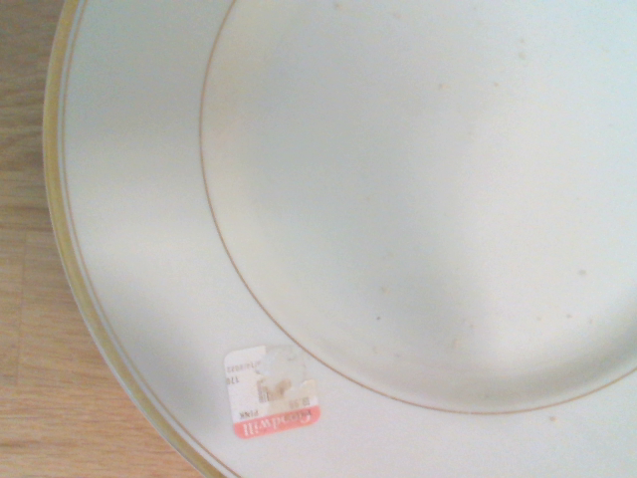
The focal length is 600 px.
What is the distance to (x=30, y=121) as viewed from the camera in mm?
191

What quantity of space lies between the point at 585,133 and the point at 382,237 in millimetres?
70

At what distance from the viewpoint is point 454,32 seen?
0.19 meters

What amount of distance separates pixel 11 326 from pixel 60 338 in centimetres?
1.6

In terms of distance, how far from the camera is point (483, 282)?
0.19 meters

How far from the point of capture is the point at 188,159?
0.18 meters

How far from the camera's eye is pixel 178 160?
0.600 ft

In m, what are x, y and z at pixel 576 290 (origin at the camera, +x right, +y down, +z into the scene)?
(0.079, 0.018, 0.187)

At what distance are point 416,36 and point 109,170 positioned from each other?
0.10 metres

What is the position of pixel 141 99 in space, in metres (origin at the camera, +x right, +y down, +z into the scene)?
(-0.054, -0.040, 0.183)

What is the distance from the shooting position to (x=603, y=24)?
190mm

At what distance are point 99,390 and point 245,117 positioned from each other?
0.315 ft

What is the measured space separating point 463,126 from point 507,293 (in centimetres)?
5.4

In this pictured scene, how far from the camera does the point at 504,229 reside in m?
0.19

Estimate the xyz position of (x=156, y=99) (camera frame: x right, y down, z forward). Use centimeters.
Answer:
(-4.9, -4.1, 18.3)

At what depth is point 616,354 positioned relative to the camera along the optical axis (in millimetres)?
186

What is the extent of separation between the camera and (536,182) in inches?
7.42

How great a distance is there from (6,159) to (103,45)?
0.05 metres
